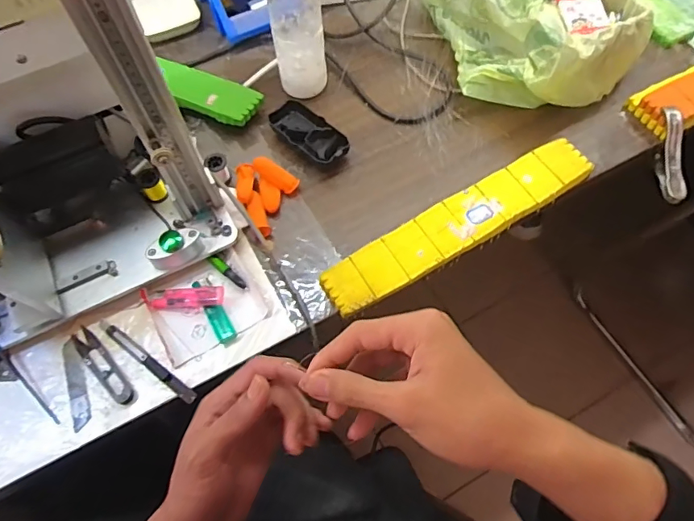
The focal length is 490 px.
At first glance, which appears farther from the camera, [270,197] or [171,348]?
[270,197]

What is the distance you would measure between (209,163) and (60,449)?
0.341 m

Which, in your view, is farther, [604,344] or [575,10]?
[604,344]

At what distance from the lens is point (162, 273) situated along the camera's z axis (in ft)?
1.760

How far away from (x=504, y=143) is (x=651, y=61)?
0.260 meters

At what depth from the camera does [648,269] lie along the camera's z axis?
1133mm

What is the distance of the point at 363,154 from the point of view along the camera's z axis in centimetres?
62.8

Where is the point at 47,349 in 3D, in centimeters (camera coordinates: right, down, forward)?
(-31.7, 9.4, 51.9)

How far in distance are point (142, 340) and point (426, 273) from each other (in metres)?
0.313

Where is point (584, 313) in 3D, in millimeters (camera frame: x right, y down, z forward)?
(587, 130, 1223)

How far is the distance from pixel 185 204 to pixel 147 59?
0.184 m

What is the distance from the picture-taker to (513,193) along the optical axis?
572 millimetres

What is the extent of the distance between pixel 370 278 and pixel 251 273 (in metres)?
0.135

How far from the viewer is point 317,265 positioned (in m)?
0.558

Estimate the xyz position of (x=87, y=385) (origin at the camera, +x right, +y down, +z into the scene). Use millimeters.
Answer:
(-264, 127, 499)

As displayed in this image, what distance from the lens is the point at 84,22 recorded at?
1.105 ft

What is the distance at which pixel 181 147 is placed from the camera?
478 millimetres

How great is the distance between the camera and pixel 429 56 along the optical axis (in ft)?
2.226

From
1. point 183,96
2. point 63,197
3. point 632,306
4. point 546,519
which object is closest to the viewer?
point 546,519

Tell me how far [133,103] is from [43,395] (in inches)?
12.14

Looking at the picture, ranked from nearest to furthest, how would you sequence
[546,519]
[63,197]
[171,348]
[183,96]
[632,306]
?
[546,519]
[171,348]
[63,197]
[183,96]
[632,306]

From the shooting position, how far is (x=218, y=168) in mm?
597
